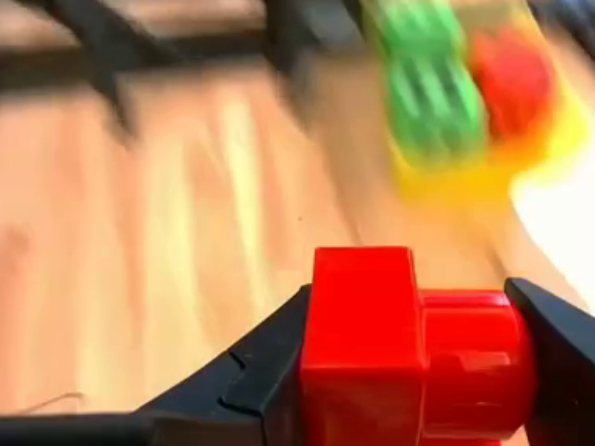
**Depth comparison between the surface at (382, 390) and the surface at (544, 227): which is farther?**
the surface at (544, 227)

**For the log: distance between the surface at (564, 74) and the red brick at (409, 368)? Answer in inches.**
24.9 inches

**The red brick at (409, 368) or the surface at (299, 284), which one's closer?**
the red brick at (409, 368)

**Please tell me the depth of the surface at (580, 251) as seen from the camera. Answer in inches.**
16.7 inches

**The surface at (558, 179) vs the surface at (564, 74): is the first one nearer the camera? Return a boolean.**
true

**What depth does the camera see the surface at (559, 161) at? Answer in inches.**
18.8 inches

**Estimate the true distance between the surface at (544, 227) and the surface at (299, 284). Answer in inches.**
9.1 inches

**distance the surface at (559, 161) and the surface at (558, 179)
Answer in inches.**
0.7 inches

